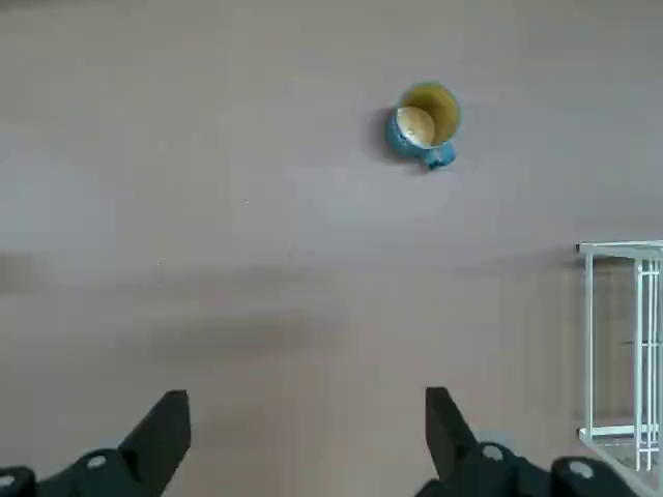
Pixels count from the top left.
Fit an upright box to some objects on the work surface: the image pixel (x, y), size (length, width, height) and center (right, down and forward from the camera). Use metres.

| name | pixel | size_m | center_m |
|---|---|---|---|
| blue mug | [432, 100] | [0.100, 0.091, 0.071] | [0.127, -0.165, 0.548] |

